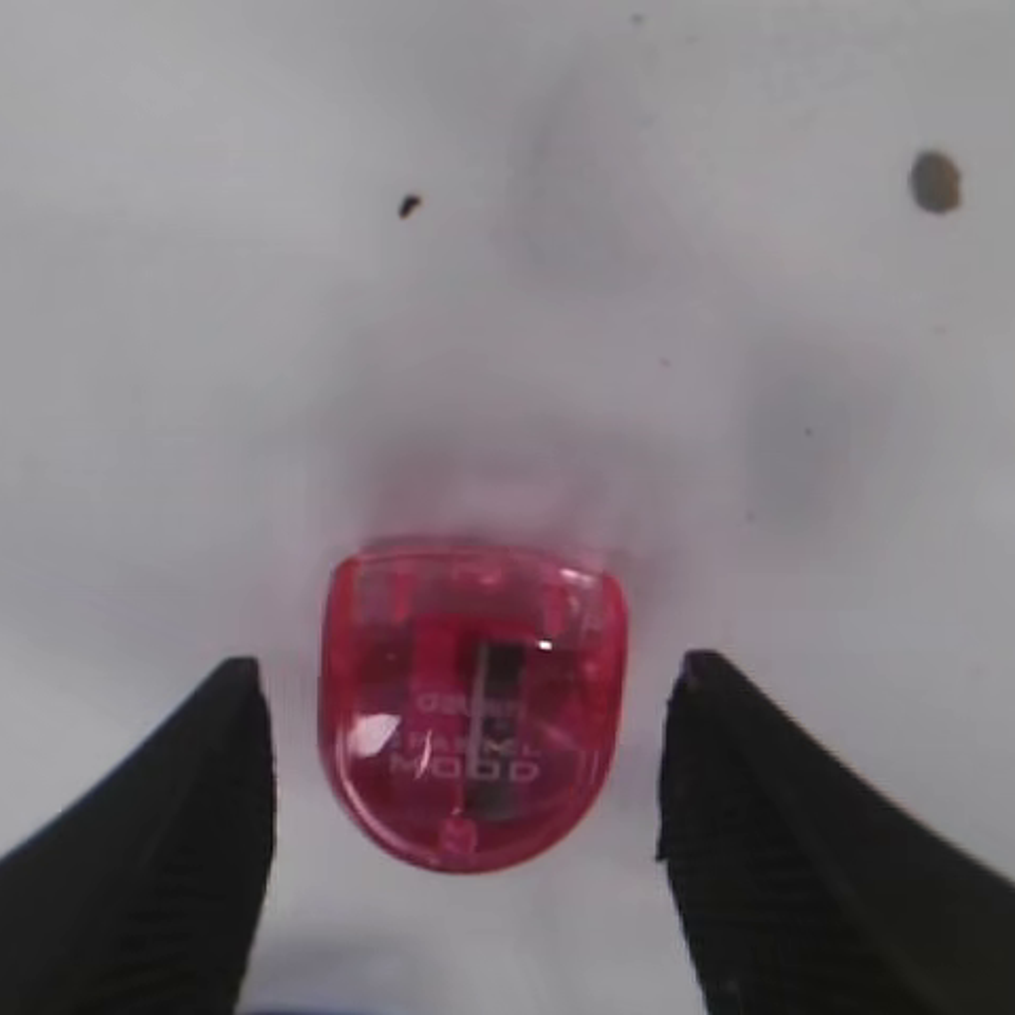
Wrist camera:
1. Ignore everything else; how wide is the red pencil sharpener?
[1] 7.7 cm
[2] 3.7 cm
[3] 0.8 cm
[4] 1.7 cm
2
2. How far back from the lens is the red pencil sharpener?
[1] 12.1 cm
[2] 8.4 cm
1
